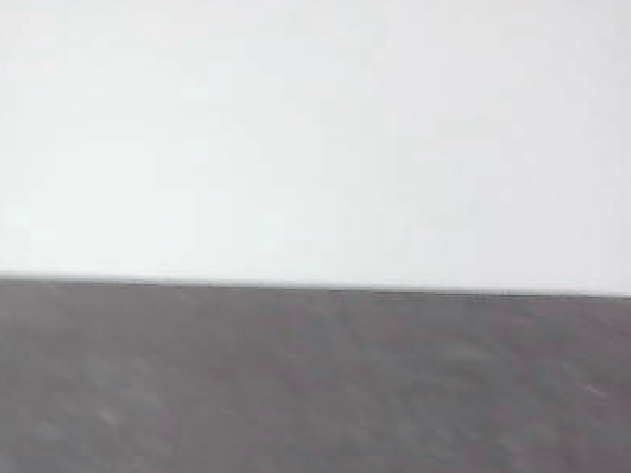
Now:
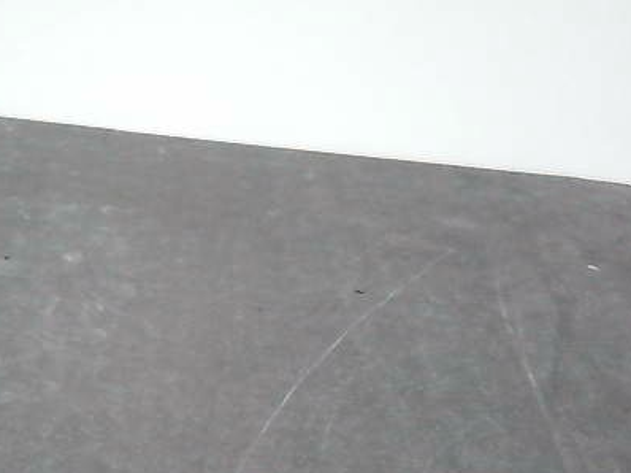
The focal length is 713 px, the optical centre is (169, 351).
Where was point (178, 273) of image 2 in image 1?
[207, 428]
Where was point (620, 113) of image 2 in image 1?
[614, 235]
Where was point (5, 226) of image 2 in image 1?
[51, 391]
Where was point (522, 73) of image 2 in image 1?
[514, 207]
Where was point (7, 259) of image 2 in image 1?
[54, 426]
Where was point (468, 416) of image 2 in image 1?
out of view
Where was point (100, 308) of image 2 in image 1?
[139, 471]
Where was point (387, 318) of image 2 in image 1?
[402, 462]
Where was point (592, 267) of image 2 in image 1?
[596, 392]
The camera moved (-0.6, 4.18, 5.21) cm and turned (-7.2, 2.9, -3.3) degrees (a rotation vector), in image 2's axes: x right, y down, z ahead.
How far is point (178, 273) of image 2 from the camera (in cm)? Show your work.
Same point in image 1: (207, 428)
Lens distortion: small
Without the rotation = (207, 428) rotated by (7.2, -2.9, 3.3) degrees = (169, 339)
Disparity in y = 339 - 273 = 66 px
Pixels from centre = 339 - 351 = -12 px
Depth = (focal length · move down - pixels from centre · move ahead) / disparity = (713 · 4.18 - (-12) · 5.21) / 66 = (2980.34 - (-62.52)) / 66 = 3042.86 / 66 = 46.1 cm
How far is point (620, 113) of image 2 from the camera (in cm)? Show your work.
Same point in image 1: (614, 235)
Lens distortion: small
Without the rotation = (614, 235) rotated by (7.2, -2.9, 3.3) degrees = (584, 171)
Disparity in y = 171 - 113 = 58 px
Pixels from centre = 171 - 351 = -180 px
Depth = (focal length · move down - pixels from centre · move ahead) / disparity = (713 · 4.18 - (-180) · 5.21) / 58 = (2980.34 - (-937.8)) / 58 = 3918.14 / 58 = 67.6 cm
